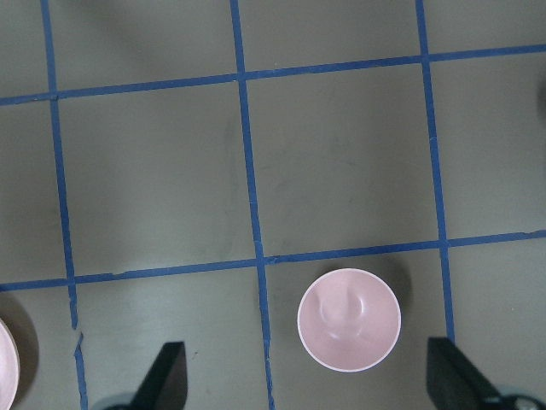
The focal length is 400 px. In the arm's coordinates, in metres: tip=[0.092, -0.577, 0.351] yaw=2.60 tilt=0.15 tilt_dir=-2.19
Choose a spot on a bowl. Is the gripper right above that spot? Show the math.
Bowl: pixel (350, 318)
Where the gripper would land: (284, 264)
Error right in the picture ~ 0.082 m
Error up in the picture ~ -0.070 m
Picture right, in the arm's axes = (cos(yaw), sin(yaw)) = (cos(2.60), sin(2.60)) = (-0.857, 0.516)
Picture up, in the arm's axes = (-sin(yaw), cos(yaw)) = (-0.516, -0.857)
Move = error right * picture right + error up * picture up = 0.082 * (-0.857, 0.516) + (-0.070) * (-0.516, -0.857) = (-0.034, 0.102) m
Target = tip + move = (0.092, -0.577) + (-0.034, 0.102) = (0.058, -0.475) m
Length of the move = sqrt((-0.034)**2 + 0.102**2) = 0.108 m
Lined up (within 0.02 m)? 0.108 >= 0.02, so no
